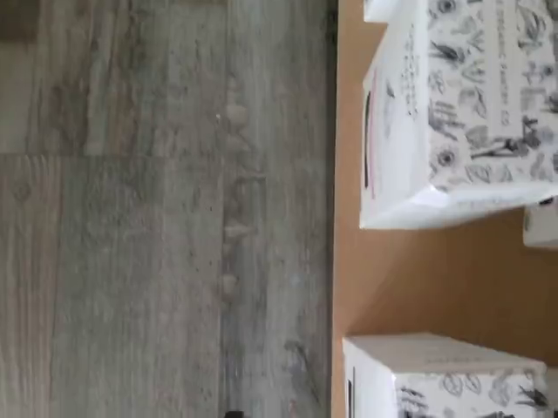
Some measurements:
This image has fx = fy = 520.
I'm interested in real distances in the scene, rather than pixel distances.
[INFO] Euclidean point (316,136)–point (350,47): 9.1 cm.
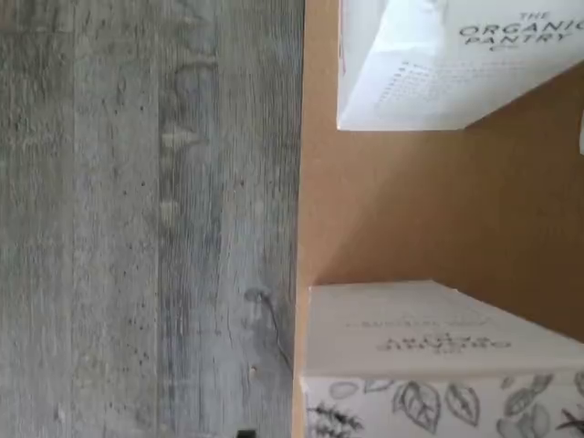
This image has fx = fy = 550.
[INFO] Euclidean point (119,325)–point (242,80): 17.9 cm.
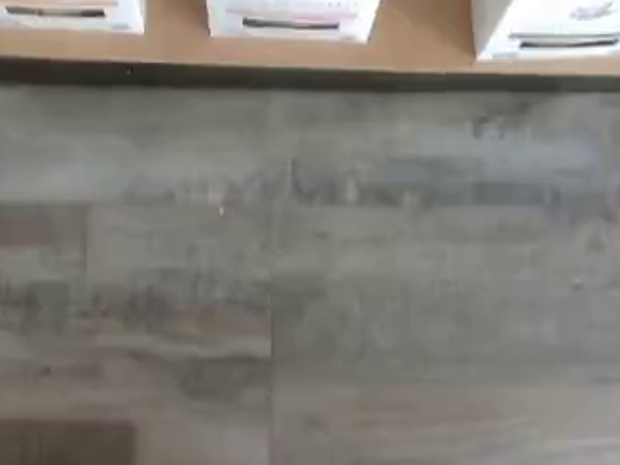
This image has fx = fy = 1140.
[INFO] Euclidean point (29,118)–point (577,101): 44.7 cm.
